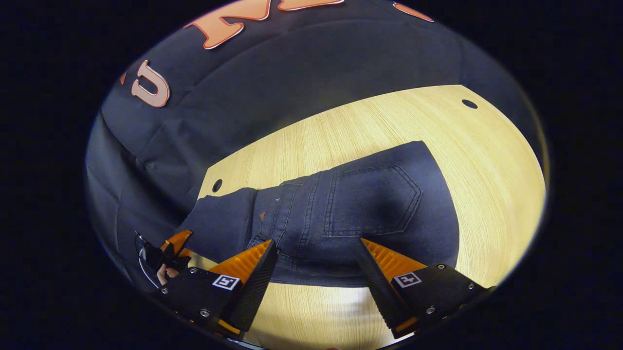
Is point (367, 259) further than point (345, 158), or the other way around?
point (345, 158)

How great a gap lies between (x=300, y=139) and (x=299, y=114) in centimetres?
11.2

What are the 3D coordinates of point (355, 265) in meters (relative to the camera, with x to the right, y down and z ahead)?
(0.049, 0.112, 0.149)

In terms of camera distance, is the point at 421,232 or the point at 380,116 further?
the point at 380,116

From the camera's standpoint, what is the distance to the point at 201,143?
0.52 metres

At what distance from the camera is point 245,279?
0.248 feet

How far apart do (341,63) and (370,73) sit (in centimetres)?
8.6

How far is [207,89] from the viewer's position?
0.31 m

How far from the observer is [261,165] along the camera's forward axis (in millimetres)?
432

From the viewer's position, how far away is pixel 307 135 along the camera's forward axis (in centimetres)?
41.2

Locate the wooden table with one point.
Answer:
[486, 160]

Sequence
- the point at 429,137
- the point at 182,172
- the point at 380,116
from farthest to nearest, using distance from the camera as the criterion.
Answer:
the point at 182,172 > the point at 380,116 > the point at 429,137

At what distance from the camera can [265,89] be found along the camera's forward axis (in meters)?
0.35

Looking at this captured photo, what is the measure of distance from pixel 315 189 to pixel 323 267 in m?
0.13

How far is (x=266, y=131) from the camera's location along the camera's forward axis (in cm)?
50.9

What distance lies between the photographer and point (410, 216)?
0.15 meters

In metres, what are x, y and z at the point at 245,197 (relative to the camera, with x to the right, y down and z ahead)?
(-0.150, 0.047, 0.325)

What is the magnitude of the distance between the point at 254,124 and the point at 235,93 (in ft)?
0.49
